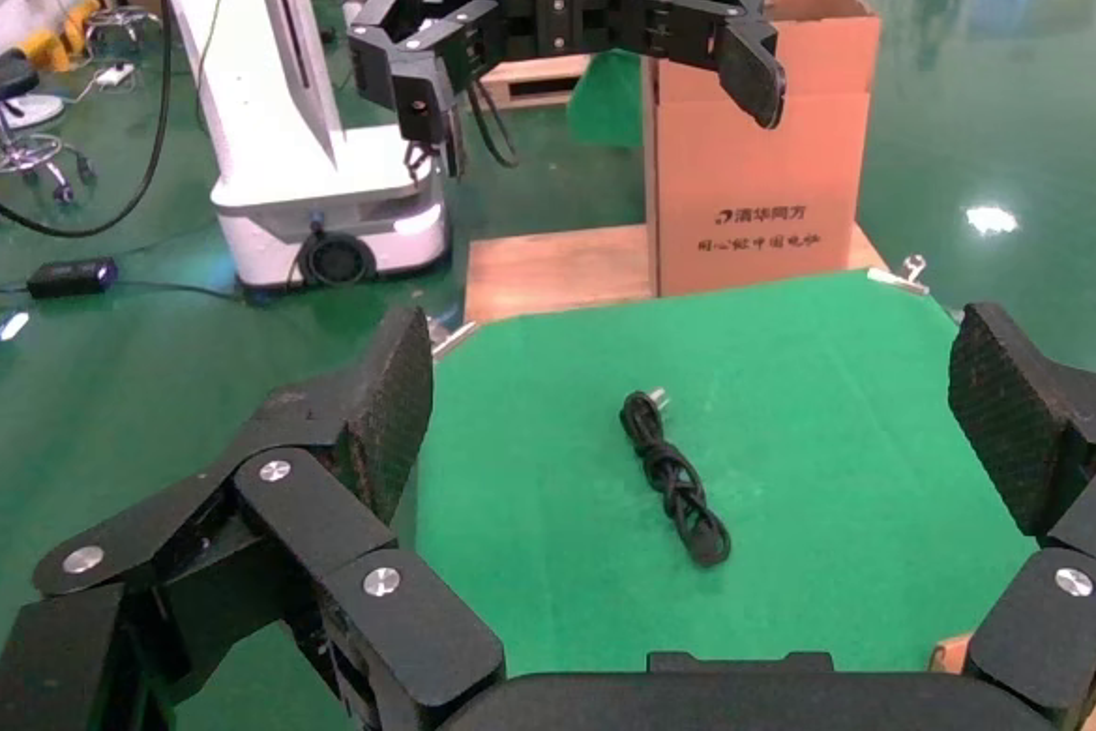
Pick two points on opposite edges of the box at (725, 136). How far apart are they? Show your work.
Real size ≈ 39.8 cm
Edge pixels: (646, 138), (863, 133)
Apparent size = √((863 − 646)² + (138 − 133)²) = 217 px
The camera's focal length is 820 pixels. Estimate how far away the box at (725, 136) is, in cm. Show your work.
Depth = focal length × real size / apparent size = 820 × 39.8 / 217 = 150.4 cm
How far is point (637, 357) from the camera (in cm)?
87.9
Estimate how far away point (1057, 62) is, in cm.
302.7
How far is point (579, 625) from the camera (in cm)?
61.7
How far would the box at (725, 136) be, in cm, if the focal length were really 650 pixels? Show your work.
Depth = focal length × real size / apparent size = 650 × 39.8 / 217 = 119.2 cm
